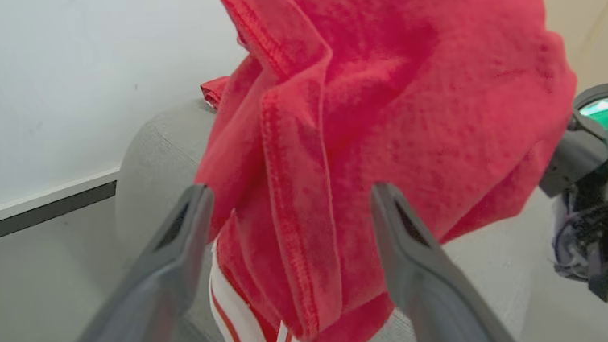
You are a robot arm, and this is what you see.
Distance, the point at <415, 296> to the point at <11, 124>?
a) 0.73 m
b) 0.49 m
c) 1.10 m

a) 0.73 m

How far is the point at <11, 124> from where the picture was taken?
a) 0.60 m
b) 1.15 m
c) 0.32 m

a) 0.60 m

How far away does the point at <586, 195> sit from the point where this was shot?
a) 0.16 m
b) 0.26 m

a) 0.16 m

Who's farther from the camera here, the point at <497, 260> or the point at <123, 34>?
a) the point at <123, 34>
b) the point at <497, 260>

a) the point at <123, 34>

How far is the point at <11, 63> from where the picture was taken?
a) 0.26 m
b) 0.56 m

b) 0.56 m

